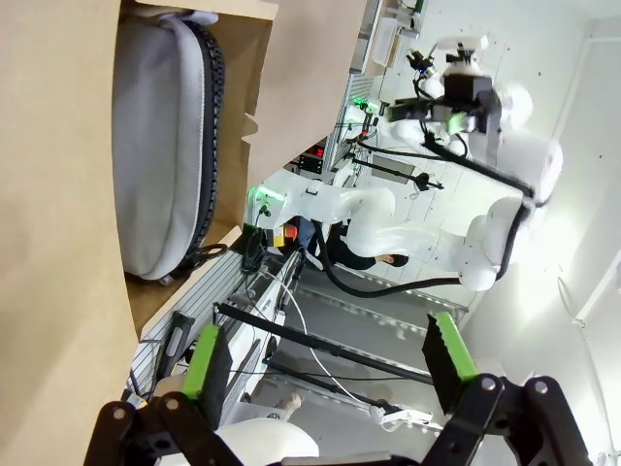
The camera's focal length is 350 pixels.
Operator: How far away from the viewer does point (328,190) sit?
Robot: 0.976 m
Operator: How far away from the viewer does point (112,28) sit?
Robot: 0.120 m
Operator: How far away from the viewer does point (123,225) sit?
Robot: 0.246 m
Operator: How far away from the viewer does point (492,61) sit?
Robot: 2.808 m
Operator: How far away from the viewer does point (473,383) sit?
Robot: 0.091 m
Operator: How far away from the viewer does point (207,223) sit?
Robot: 0.280 m
